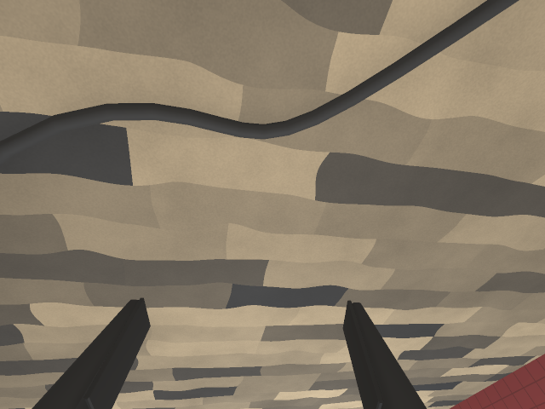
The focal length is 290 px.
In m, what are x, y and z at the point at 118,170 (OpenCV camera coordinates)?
(-0.058, -0.013, 0.110)

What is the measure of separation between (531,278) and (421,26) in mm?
200

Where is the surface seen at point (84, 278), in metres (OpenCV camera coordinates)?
(-0.095, 0.037, 0.147)

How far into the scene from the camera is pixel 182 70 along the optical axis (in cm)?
9.0

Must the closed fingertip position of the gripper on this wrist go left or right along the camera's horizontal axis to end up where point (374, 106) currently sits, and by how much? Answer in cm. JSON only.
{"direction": "right", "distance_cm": 4.8}

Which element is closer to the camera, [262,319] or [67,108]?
[67,108]

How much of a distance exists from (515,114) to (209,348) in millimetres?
221

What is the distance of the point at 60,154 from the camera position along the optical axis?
10.3cm

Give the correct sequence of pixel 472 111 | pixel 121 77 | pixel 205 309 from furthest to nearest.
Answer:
1. pixel 205 309
2. pixel 472 111
3. pixel 121 77

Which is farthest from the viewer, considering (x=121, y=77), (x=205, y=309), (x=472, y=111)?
(x=205, y=309)

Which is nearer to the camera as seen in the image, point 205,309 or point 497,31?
point 497,31

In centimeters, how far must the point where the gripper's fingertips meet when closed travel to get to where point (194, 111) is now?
8.1

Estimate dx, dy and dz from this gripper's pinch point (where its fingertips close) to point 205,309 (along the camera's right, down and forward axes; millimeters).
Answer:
(-30, 20, 58)

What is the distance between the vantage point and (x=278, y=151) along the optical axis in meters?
0.112

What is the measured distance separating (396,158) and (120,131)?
0.350 feet

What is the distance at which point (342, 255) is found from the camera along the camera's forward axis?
6.23 inches

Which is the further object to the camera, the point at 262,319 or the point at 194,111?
the point at 262,319

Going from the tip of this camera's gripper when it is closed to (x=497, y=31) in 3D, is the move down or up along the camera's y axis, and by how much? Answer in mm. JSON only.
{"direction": "up", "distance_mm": 100}

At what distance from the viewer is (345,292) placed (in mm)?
183

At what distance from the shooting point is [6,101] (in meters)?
0.090

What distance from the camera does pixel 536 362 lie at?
1.409 feet

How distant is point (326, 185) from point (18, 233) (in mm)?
134

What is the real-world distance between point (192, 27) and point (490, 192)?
147 mm

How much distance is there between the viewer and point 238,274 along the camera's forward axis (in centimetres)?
15.9

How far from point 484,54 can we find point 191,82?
0.098 metres

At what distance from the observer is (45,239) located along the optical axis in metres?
0.127

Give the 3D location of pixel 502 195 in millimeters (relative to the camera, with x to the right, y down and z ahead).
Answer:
(113, -4, 142)
